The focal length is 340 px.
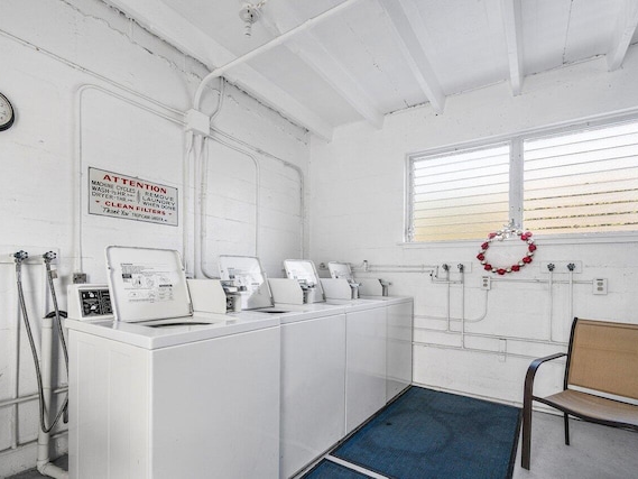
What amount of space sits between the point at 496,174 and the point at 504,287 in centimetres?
101

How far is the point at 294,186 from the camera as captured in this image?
3.79 meters

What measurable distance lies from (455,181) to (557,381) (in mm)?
1862

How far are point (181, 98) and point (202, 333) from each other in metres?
1.94

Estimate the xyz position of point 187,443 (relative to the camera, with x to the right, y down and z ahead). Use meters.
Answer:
(-0.50, 0.77, 1.29)

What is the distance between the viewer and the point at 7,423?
5.48ft

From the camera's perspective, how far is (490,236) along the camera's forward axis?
118 inches

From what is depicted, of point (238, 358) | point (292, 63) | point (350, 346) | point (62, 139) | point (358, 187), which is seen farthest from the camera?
point (358, 187)

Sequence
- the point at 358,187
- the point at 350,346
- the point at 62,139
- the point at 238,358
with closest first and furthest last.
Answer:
1. the point at 238,358
2. the point at 62,139
3. the point at 350,346
4. the point at 358,187

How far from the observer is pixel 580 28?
2.42m

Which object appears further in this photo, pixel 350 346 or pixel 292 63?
pixel 292 63

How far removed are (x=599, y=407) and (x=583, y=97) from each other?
7.36 feet

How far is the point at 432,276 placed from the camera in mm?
3248

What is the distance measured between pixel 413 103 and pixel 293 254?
1956 millimetres

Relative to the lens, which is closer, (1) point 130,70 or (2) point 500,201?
(1) point 130,70

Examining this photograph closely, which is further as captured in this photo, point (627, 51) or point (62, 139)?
point (627, 51)

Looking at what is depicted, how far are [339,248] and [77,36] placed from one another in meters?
2.76

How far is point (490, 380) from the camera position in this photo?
9.82 feet

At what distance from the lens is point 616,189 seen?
8.72 feet

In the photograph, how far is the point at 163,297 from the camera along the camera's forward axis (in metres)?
1.90

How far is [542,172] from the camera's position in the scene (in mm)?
2927

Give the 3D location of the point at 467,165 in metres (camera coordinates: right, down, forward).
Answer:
(1.40, -0.70, 3.29)

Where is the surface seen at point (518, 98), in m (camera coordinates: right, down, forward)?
(1.70, -1.20, 2.98)
